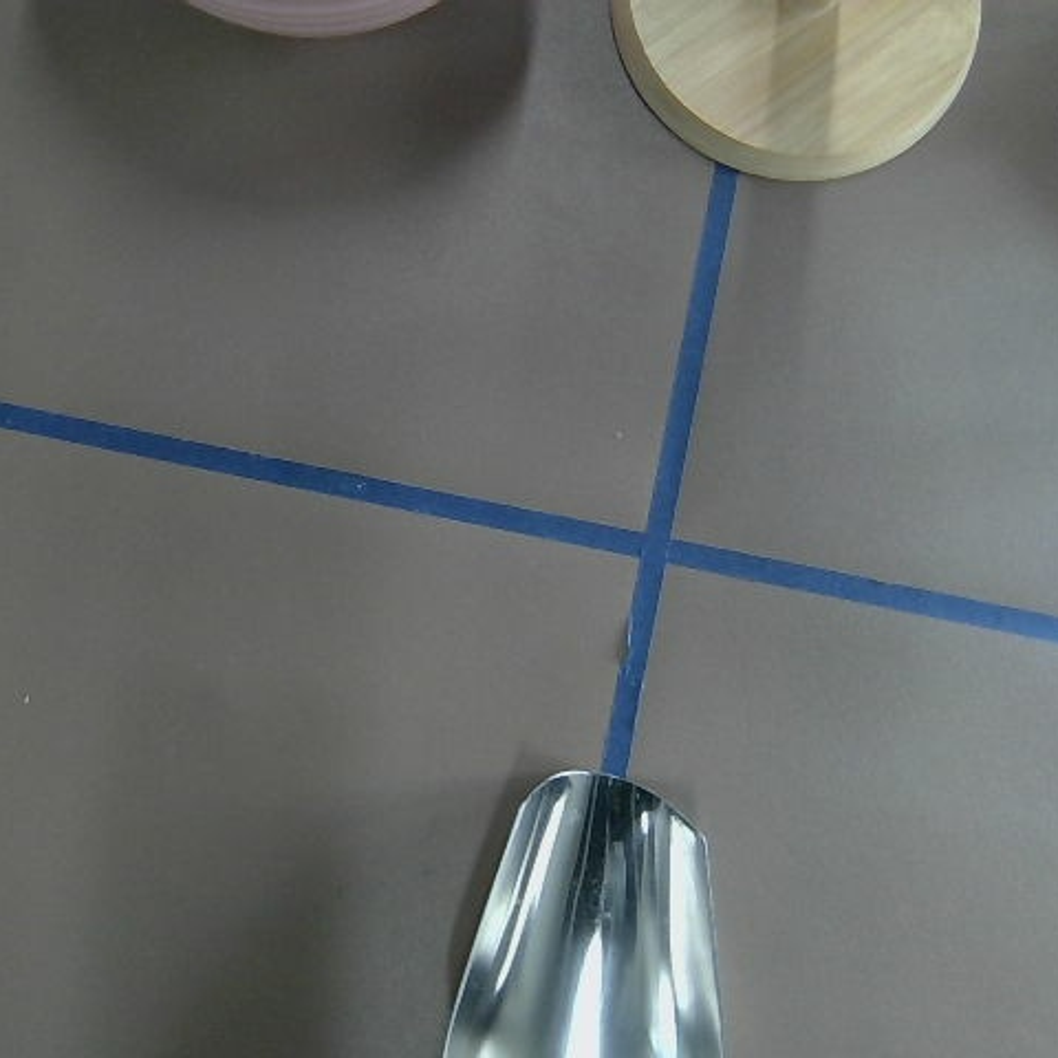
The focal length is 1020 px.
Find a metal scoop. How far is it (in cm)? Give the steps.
Location: (591, 964)
Endpoints: (483, 914), (710, 914)
Size in the image = 710 - 483 = 227 px
Actual size: about 8.4 cm
Depth = focal length * actual size / size in the image = 1020 * 8.4 / 227 = 37.7 cm
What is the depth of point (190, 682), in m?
0.392
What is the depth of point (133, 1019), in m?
0.379
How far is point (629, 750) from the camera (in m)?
0.394
